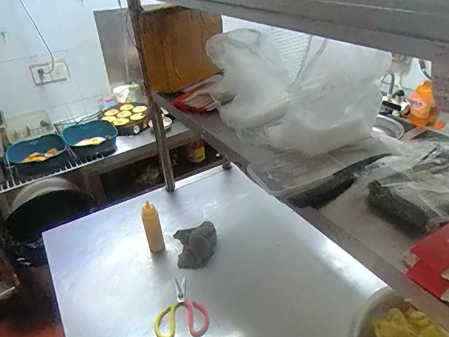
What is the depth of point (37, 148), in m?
1.658
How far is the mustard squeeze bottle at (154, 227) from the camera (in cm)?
105.6
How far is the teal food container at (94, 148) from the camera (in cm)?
182.0
